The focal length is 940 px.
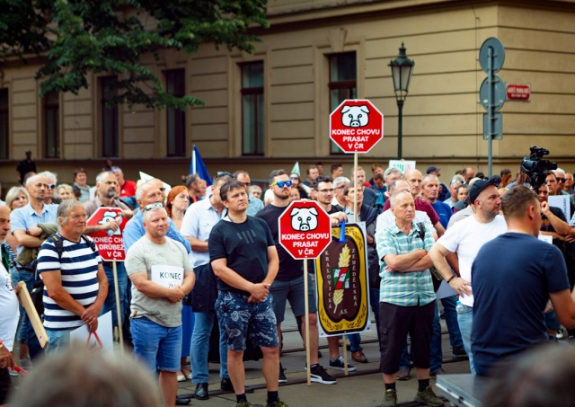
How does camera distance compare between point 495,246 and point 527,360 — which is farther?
point 495,246

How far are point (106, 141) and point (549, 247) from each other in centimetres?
2707

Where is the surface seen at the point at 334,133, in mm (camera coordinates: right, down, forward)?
(534, -793, 10664)

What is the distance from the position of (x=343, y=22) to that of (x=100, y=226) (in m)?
15.4

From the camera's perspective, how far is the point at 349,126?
10.7m

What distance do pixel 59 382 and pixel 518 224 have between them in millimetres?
4176

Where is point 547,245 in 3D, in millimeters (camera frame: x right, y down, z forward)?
(1443, 234, 5227)

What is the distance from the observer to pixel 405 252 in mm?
8312

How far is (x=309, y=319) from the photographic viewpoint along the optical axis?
32.1 feet

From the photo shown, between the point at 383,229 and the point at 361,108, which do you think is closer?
the point at 383,229

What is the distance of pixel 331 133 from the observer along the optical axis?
10.6 metres

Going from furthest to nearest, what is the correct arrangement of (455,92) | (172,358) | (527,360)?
(455,92) → (172,358) → (527,360)

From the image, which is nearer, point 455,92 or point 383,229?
point 383,229

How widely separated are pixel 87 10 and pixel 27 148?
1169 centimetres

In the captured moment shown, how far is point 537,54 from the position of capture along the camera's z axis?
2170cm

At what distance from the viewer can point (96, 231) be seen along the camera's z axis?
31.2 feet

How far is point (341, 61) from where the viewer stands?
24.3 metres

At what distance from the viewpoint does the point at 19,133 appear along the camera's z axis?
34.5 metres

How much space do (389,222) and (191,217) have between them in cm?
200

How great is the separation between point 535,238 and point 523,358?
145 inches

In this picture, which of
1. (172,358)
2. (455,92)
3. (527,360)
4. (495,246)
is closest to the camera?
(527,360)

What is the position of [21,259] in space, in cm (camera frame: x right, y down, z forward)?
(-272, 57, 962)

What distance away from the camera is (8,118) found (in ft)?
116
